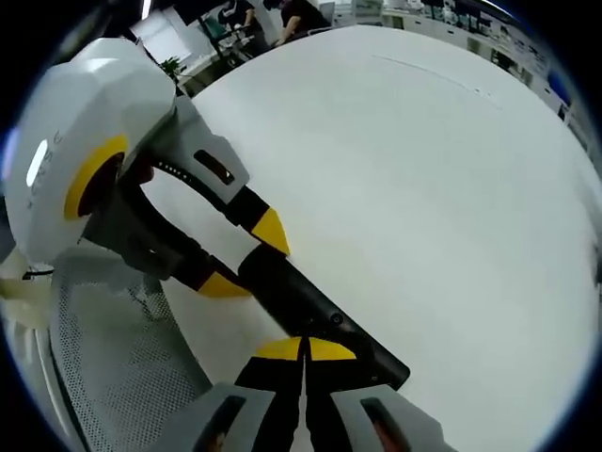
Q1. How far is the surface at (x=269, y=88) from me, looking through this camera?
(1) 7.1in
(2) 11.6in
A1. (2) 11.6in

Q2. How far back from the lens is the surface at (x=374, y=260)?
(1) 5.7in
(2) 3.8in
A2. (1) 5.7in

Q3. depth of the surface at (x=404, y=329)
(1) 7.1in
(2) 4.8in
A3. (2) 4.8in

